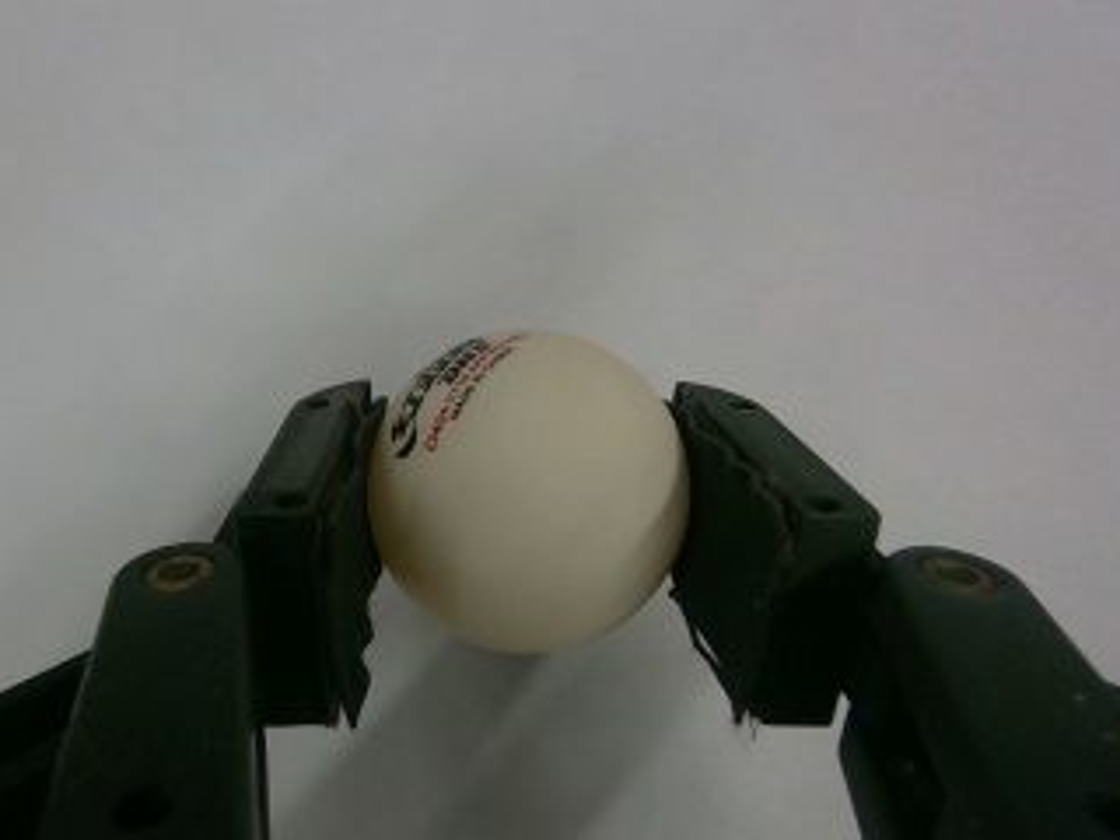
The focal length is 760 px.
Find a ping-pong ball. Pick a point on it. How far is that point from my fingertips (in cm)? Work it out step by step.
Where the fingertips would meet: at (516, 470), depth ~ 11.4 cm
Ping-pong ball: at (526, 460), depth ~ 7.4 cm
Forward = object depth - fingertip depth = 7.4 - 11.4 = -4.0 cm
Right of the fingertips ~ -0.2 cm
Down from the fingertips ~ -0.4 cm
Straight-line distance = sqrt(forward**2 + right**2 + down**2) = sqrt((-4.0)**2 + (-0.2)**2 + (-0.4)**2) = 4.0 cm
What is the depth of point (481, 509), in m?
0.07
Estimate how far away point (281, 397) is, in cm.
14.5
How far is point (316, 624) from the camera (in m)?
0.07
